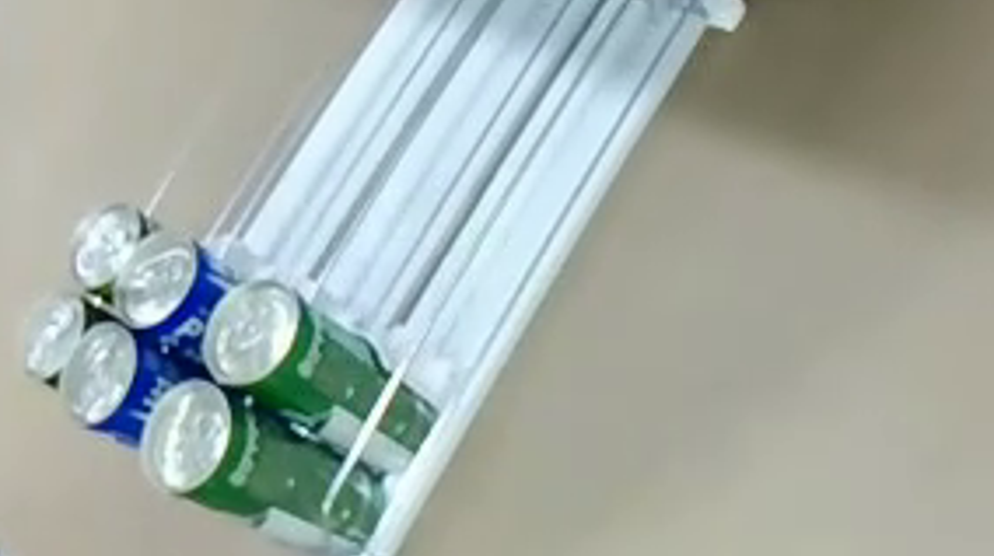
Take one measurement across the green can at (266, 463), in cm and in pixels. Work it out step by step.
Physical span ~ 4.7 cm
Opposite edges: (241, 515), (287, 424)
Span in pixels = sqrt((287 - 241)**2 + (515 - 424)**2) = 102 px
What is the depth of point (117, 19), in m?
0.91
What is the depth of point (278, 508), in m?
0.56
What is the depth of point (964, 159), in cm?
61.8
